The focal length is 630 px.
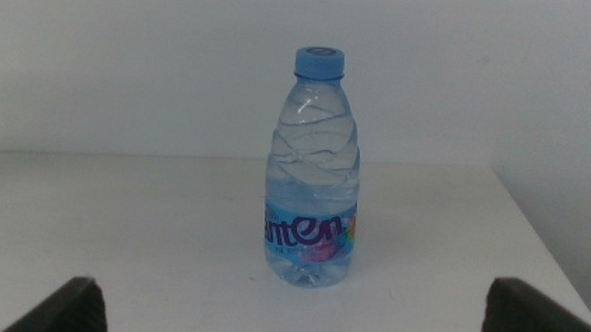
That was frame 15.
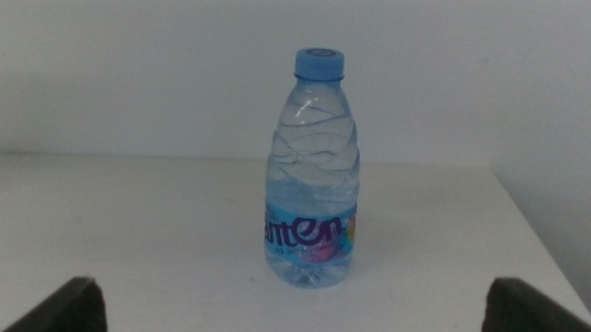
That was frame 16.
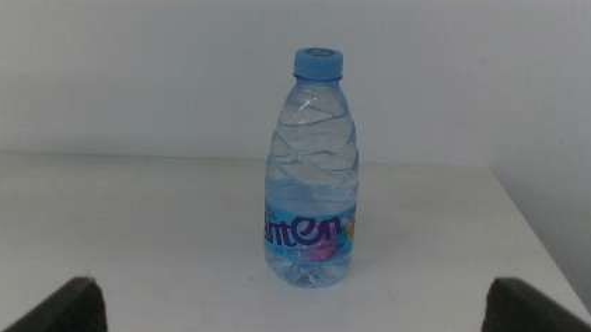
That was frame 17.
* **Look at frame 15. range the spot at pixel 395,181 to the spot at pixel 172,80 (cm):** 25
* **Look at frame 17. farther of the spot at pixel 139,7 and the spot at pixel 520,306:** spot at pixel 139,7
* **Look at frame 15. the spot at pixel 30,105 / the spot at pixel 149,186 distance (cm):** 17
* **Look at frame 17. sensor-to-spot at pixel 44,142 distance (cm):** 67
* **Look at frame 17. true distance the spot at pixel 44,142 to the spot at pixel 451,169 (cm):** 44
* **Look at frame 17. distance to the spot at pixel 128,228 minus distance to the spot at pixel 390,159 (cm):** -16
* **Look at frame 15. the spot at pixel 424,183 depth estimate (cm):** 64
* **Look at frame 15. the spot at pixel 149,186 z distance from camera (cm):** 60
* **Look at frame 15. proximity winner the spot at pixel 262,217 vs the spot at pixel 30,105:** spot at pixel 262,217
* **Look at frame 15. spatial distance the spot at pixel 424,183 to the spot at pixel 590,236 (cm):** 22
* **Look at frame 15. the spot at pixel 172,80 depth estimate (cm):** 64
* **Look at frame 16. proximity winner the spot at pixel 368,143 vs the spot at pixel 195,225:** spot at pixel 195,225
